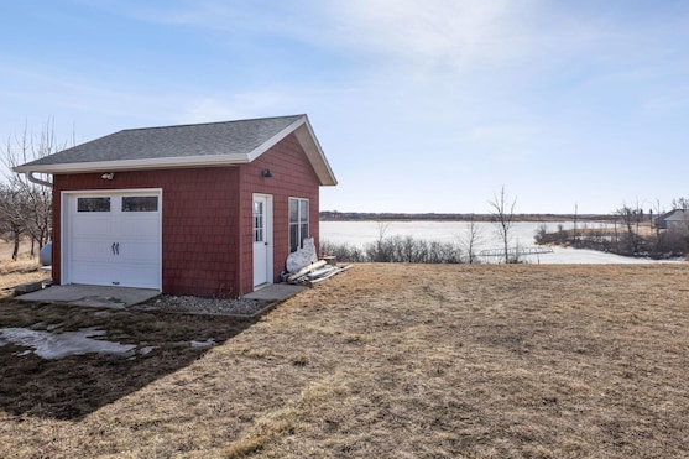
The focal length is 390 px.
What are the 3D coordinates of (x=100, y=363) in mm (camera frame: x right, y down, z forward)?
(-2636, 1441, 4219)

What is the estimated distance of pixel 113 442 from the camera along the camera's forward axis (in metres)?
2.65

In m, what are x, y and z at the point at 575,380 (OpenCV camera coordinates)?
(2.17, 1.41, 3.80)

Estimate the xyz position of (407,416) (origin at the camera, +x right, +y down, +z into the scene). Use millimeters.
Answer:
(481, 1432, 3076)

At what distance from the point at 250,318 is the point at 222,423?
320cm

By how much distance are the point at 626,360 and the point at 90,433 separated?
5088mm

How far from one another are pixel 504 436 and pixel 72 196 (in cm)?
900

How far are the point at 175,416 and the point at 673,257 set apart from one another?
1362 inches

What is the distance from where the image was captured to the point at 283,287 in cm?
839

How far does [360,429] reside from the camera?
9.39 feet

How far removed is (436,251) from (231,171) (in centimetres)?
1600

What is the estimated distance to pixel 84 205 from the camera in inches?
321

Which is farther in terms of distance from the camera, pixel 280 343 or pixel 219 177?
pixel 219 177

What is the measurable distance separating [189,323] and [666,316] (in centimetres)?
733

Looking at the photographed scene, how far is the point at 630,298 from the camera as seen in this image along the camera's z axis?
762cm

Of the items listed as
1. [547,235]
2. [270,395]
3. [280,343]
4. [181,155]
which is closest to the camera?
[270,395]

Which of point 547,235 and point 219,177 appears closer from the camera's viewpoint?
point 219,177

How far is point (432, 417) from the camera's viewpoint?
306 cm

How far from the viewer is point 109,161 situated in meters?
7.32

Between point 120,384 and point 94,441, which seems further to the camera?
point 120,384

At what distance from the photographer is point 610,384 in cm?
373

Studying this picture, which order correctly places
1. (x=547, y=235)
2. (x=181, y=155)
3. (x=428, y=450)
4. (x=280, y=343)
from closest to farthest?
(x=428, y=450) < (x=280, y=343) < (x=181, y=155) < (x=547, y=235)

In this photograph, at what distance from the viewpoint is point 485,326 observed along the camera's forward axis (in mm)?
5770
